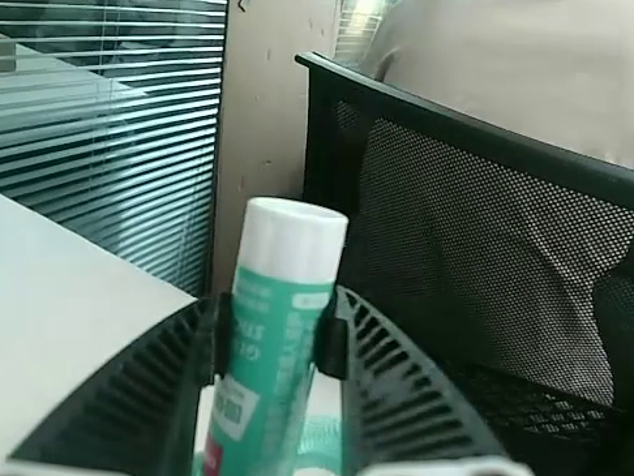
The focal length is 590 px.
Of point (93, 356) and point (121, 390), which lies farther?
point (93, 356)

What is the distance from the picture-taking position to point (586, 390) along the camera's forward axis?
24.77 inches

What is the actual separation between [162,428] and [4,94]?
0.865 meters

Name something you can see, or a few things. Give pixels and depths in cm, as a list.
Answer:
- glue stick [279, 279]: 12.8 cm

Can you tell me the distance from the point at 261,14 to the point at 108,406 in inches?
41.38

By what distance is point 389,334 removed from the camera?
12.0 centimetres

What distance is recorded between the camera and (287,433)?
137 mm

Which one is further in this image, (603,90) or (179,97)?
(179,97)

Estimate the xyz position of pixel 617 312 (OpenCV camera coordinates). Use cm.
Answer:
(28.5, 7.0, 57.9)

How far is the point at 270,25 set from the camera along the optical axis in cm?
108.1

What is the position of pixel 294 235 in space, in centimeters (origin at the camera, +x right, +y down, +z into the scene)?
(-0.5, -0.1, 12.6)

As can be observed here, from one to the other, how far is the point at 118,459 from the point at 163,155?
108.4 cm

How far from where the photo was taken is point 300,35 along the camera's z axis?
116.9 cm

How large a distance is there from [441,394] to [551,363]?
590 mm

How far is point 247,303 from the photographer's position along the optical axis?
13.1 cm

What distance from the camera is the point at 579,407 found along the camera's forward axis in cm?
63.6

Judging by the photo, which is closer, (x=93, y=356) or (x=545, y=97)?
(x=93, y=356)

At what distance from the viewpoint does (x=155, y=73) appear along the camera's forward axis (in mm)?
1031
